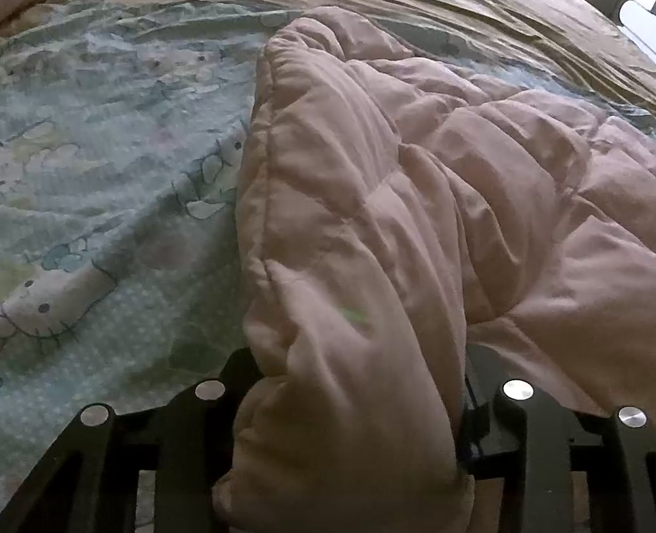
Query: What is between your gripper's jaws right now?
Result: A thick fold of pink quilted fabric is between my gripper's jaws.
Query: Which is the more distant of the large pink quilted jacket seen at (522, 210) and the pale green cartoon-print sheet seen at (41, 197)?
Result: It's the pale green cartoon-print sheet.
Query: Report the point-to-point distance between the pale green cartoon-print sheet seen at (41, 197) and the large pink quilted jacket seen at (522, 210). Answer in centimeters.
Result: Roughly 29.4 cm in a straight line.
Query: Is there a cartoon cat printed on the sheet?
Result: Yes, the sheet has a white cartoon cat printed on it.
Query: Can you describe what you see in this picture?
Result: A black two-jawed gripper is at a padded, quilted pink item lying on a pale blue-green sheet with a cartoon print, with some tan fabric behind it.
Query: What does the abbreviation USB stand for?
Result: Universal Serial Bus
